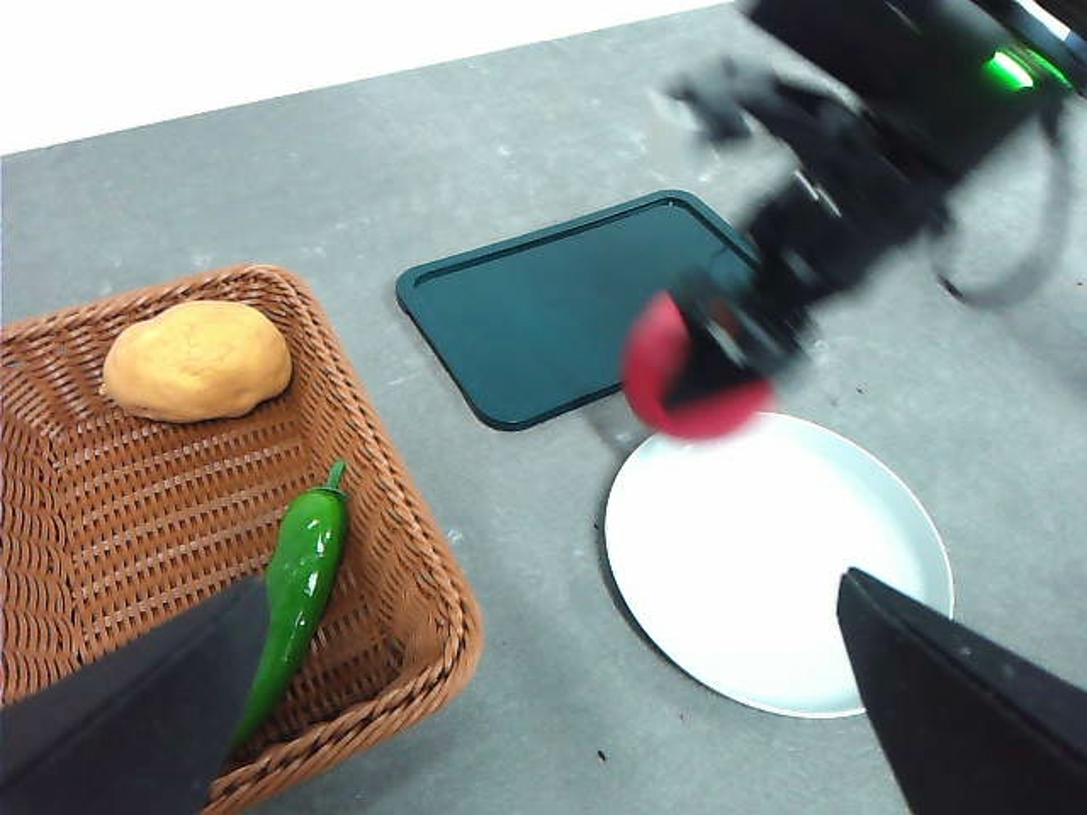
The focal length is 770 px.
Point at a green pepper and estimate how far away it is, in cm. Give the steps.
Position in the image: (299, 579)
Edges: (251, 736), (335, 462)
Apparent size = √((335 − 251)² + (736 − 462)²) = 287 px
Actual size ≈ 13.4 cm
Depth = focal length × actual size ÷ apparent size = 770 × 13.4 ÷ 287 = 36.0 cm
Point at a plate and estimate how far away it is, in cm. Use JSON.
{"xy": [780, 579], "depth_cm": 42.4}
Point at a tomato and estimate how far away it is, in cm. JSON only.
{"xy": [651, 365], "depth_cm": 40.9}
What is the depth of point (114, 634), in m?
0.37
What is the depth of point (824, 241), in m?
0.34
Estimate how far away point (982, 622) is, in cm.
42.1
